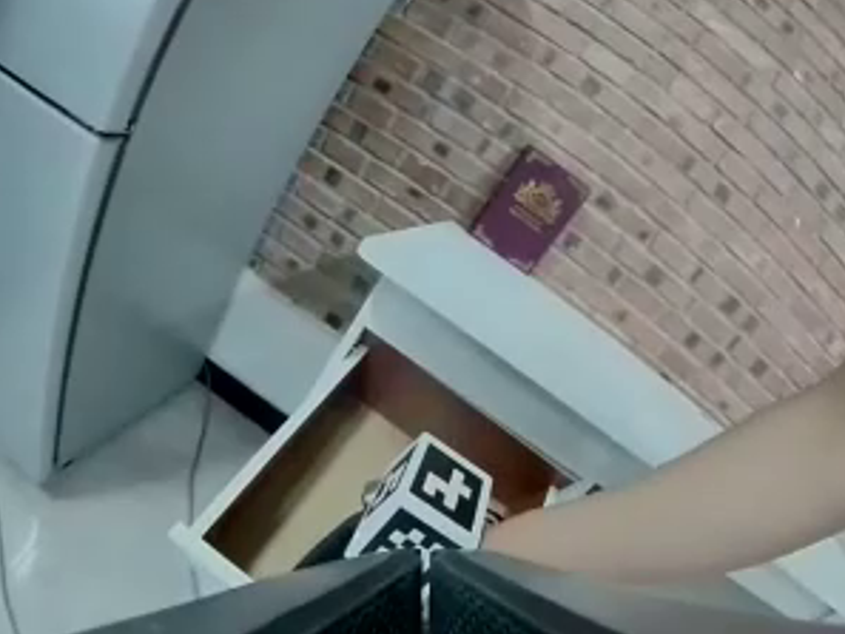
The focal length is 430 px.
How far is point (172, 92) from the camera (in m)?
0.432
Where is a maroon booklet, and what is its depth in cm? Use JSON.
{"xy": [522, 211], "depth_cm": 83.9}
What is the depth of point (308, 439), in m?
0.499
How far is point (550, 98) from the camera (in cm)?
79.3
